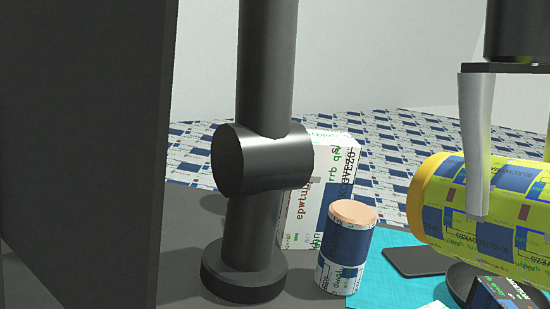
### How far into the scene is the jar at (508, 225), counting from the camera, in centimeters?
Around 29.0 centimetres.

### The phone at (417, 261) and the can at (344, 247): which one is nearer to the camera?
The can.

### Does the box at (319, 191) fall at a range of less than 34 centimetres from the camera?
No.

### Which sits closer to the camera, point (387, 234) or point (137, 272), in this frame?
Point (137, 272).

### Has point (94, 6) got more than 17 centimetres of space between it and the camera?
Yes.

